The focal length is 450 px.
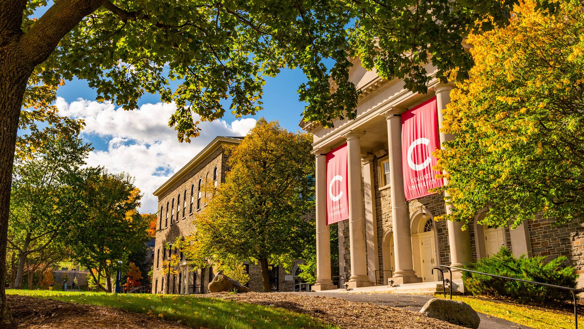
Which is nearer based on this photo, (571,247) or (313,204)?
(571,247)

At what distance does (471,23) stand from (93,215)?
2942cm

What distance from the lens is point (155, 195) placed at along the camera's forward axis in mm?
61781

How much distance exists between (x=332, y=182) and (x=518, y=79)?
46.2ft

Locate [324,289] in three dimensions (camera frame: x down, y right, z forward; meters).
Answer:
(6.69, 1.72, 24.19)

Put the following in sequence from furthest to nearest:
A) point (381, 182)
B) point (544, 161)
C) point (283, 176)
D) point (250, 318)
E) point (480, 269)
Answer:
1. point (283, 176)
2. point (381, 182)
3. point (480, 269)
4. point (544, 161)
5. point (250, 318)

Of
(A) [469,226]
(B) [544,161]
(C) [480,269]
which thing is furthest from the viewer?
(A) [469,226]

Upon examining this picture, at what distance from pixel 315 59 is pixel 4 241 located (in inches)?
263

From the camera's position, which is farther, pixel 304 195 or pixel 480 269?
pixel 304 195

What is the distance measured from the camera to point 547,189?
39.4 feet

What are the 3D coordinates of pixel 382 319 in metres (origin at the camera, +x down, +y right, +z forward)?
(3.27, 1.92, 9.53)

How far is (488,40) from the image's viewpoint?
1322cm

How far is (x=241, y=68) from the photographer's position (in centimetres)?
1066

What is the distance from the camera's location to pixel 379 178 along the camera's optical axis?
86.6 ft

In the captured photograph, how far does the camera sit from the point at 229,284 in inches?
644

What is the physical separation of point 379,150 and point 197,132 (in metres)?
17.2

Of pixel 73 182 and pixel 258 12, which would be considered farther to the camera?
pixel 73 182

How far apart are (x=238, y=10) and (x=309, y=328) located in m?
6.68

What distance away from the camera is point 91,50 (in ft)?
29.8

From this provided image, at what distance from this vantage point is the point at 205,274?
3812 cm

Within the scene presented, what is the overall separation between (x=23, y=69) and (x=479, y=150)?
476 inches

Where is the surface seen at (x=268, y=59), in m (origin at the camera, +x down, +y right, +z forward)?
(-2.57, -0.59, 11.05)

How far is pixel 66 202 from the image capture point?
29719mm
